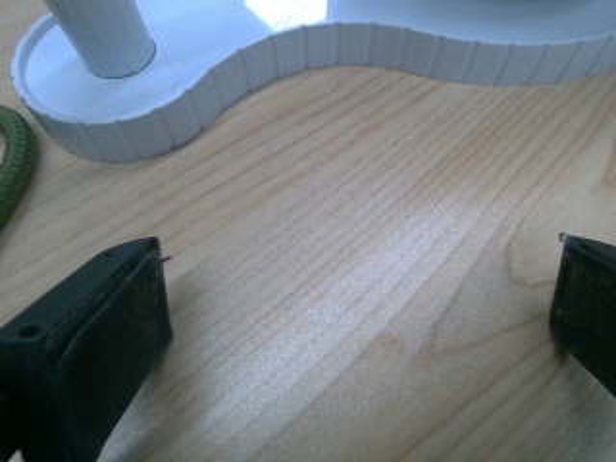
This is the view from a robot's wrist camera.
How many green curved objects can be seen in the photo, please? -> Just one.
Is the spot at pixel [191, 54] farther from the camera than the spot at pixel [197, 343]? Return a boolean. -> True
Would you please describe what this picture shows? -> A close view of a light wood-grain surface with two dark gripper fingers at the sides, a pale grey, wavy-edged base with an upright post at the top, and part of a green, textured, curved object at the left edge.
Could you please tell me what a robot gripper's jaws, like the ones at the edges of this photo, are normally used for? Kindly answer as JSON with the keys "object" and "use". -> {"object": "gripper jaws", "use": "grasping and holding objects"}
